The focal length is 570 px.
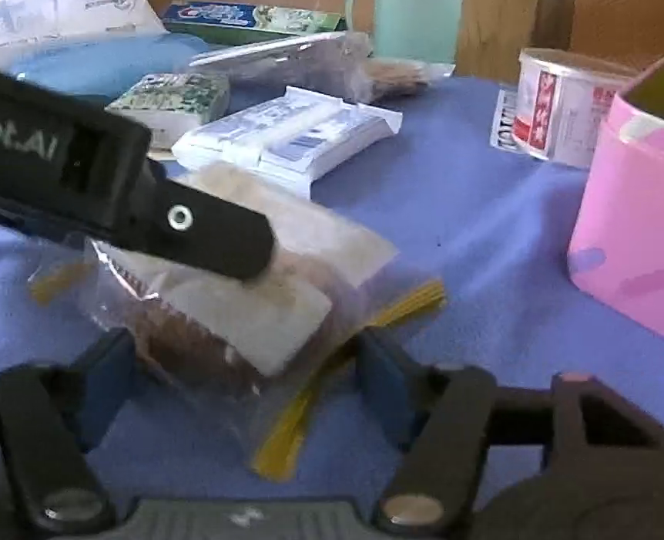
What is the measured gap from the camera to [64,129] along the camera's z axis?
0.284 feet

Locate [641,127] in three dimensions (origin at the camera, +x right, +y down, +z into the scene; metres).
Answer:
(0.102, -0.042, 0.163)

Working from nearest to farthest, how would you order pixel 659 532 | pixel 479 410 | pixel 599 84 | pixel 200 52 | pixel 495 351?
pixel 659 532 < pixel 479 410 < pixel 495 351 < pixel 599 84 < pixel 200 52

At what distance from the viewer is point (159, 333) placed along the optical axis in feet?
0.47

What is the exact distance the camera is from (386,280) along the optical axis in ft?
0.63

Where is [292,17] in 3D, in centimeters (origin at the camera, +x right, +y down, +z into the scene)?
(-3.5, -24.9, 53.1)

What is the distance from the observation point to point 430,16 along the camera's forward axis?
0.45m

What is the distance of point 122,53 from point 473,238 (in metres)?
0.27

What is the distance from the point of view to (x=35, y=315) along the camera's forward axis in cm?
16.8

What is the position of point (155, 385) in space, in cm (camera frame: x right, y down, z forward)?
(-4.7, 3.2, 14.9)

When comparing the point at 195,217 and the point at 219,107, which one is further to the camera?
the point at 219,107

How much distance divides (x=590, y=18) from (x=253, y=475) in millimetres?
493

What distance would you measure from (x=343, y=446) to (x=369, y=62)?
0.29 meters

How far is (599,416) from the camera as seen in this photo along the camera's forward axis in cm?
8.4

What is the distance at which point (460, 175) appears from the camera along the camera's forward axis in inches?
10.86

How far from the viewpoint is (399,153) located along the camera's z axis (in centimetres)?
29.6

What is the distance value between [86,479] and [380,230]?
17.7 centimetres

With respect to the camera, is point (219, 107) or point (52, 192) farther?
point (219, 107)

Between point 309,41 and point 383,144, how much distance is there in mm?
84

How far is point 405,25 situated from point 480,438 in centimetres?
44.4

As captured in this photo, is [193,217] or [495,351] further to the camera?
[495,351]

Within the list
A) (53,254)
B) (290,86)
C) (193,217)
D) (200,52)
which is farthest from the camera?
(200,52)

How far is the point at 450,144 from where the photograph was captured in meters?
0.31
